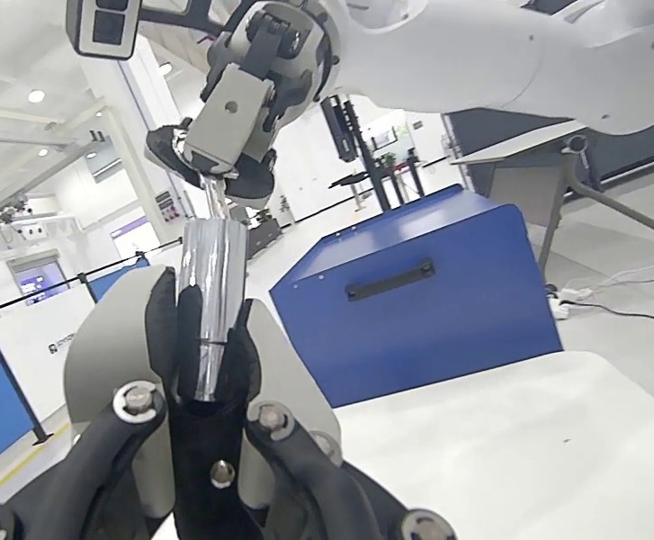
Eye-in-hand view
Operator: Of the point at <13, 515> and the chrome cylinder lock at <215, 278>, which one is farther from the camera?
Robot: The farther one is the chrome cylinder lock at <215, 278>.
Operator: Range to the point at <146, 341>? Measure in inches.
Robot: 3.8 inches.
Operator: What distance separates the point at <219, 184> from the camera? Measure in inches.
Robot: 6.7 inches.
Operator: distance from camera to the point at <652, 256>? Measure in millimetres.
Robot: I'd say 2508 millimetres.
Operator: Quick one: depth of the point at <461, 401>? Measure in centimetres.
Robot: About 63.9 centimetres from the camera.
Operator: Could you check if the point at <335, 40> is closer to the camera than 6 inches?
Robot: no
